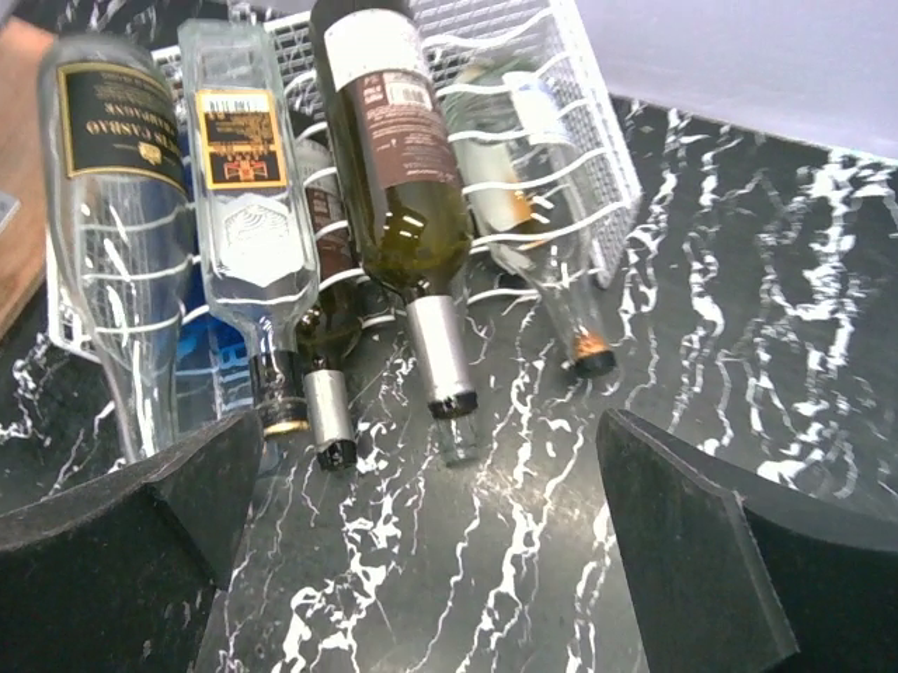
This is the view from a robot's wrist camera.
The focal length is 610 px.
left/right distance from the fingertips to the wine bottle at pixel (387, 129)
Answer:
Should be 23 millimetres left.
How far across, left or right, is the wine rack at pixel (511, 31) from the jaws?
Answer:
From here, 62 millimetres right.
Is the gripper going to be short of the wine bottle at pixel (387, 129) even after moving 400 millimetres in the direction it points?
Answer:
No.
